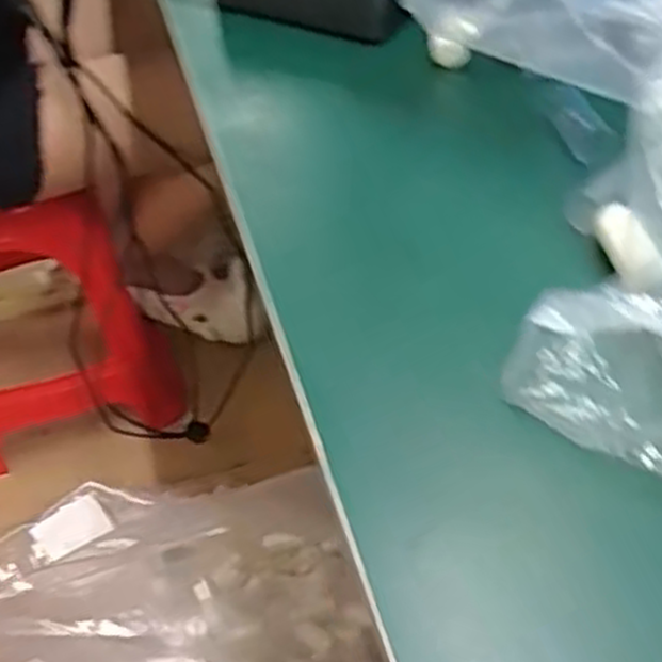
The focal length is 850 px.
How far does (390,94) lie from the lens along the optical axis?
55.4 cm

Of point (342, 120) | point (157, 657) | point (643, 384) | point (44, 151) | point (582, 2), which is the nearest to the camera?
point (643, 384)

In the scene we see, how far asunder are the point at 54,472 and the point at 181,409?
214mm

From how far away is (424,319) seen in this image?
1.835 feet

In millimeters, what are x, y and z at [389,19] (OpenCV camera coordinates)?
(41, -193, 568)

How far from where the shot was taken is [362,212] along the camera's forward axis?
1.825 feet

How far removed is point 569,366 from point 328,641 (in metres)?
0.472

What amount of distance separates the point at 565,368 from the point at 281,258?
0.264 m

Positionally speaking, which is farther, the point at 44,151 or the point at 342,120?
the point at 44,151

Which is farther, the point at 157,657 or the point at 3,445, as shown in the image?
the point at 3,445

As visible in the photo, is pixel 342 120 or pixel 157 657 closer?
pixel 342 120

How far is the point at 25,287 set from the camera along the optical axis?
1592 mm

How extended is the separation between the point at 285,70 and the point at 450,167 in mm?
127

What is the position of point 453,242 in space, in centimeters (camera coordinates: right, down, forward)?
(7.9, -5.4, 53.9)

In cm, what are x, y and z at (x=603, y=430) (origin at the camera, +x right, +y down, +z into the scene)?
(10.7, 3.9, 32.0)

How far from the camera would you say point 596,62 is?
1.715ft

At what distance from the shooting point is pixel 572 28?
1.660 feet

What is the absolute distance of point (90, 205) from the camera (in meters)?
1.111

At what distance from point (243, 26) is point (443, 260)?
0.676ft

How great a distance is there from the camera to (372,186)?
0.553 metres

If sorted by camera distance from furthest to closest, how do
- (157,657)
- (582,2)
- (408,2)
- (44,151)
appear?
(44,151), (157,657), (408,2), (582,2)

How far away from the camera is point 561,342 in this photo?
0.349m

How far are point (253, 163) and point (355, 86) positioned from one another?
0.083 meters
